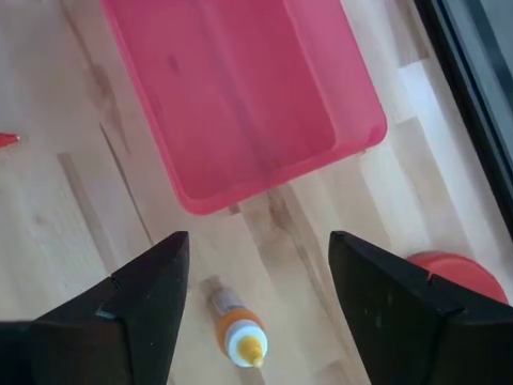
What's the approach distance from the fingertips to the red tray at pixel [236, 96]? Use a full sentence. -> In the gripper's forward direction, the gap from the tips to the red tray at pixel [236, 96] measures 25.2 cm.
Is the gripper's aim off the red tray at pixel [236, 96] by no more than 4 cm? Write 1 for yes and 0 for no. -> 1
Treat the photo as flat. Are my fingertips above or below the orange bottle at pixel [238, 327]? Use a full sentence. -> In the photo, the fingertips are above the orange bottle at pixel [238, 327].
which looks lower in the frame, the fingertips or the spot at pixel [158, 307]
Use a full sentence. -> In the frame, the spot at pixel [158, 307] appears lower than the fingertips.
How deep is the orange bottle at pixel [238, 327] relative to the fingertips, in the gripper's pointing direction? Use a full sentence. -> The axial distance from the jaws to the orange bottle at pixel [238, 327] is 8.9 cm.
